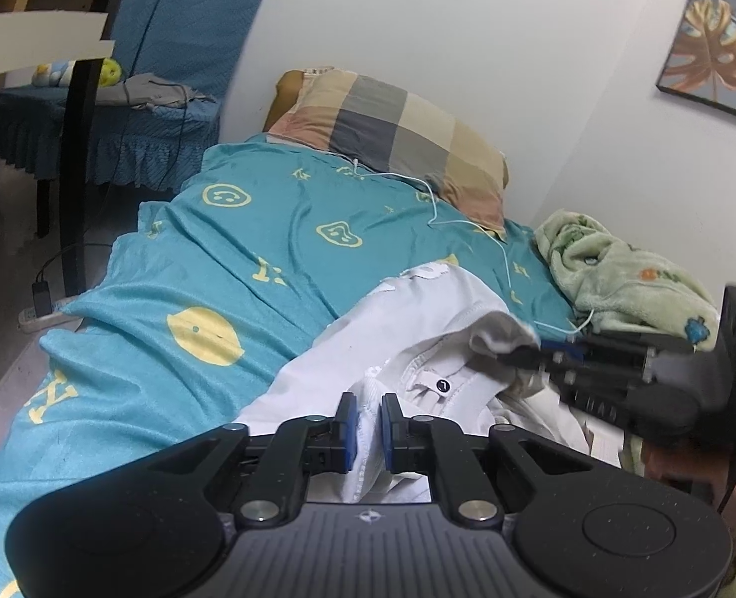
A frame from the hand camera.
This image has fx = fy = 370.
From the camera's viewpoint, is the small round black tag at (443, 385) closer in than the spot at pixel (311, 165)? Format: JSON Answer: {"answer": true}
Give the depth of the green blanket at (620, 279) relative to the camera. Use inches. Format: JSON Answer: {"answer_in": 23.6}
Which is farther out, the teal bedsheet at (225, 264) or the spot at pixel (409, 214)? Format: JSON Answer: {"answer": "spot at pixel (409, 214)"}
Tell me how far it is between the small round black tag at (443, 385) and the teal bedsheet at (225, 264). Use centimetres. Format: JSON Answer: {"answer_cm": 25.0}
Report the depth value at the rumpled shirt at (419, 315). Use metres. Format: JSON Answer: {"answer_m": 0.300}
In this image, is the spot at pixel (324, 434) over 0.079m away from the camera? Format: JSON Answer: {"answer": true}
